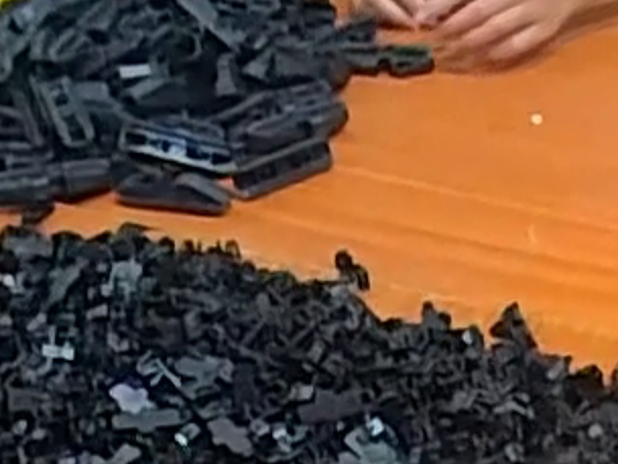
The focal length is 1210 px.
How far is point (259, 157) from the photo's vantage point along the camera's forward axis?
2.633 ft

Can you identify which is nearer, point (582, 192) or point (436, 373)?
point (436, 373)

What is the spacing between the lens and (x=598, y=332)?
24.28 inches

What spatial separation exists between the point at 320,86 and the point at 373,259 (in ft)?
0.716

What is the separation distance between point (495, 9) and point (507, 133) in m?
0.116

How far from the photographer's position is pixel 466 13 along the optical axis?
0.893 metres

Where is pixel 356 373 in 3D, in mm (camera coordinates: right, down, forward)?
(21, 61, 523)

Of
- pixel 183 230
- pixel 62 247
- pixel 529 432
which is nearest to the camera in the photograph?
pixel 529 432

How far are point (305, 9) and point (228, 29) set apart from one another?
122 millimetres

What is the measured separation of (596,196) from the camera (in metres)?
0.749

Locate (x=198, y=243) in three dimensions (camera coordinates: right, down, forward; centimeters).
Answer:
(-6.4, 0.6, 72.0)

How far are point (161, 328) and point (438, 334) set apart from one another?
0.133 m

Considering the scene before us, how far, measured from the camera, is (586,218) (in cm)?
72.8

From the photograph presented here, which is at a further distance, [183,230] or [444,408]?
[183,230]

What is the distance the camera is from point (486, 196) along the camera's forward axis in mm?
759

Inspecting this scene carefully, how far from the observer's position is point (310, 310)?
1.883 feet

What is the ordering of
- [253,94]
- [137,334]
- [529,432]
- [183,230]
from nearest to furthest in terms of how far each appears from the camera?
[529,432], [137,334], [183,230], [253,94]

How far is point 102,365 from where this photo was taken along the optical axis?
0.545 metres

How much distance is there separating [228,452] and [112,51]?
0.455 metres

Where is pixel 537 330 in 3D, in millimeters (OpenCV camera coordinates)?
(118, 51, 618)

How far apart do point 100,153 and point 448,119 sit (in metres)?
0.242

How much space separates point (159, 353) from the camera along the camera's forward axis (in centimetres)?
54.1

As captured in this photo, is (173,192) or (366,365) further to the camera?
(173,192)
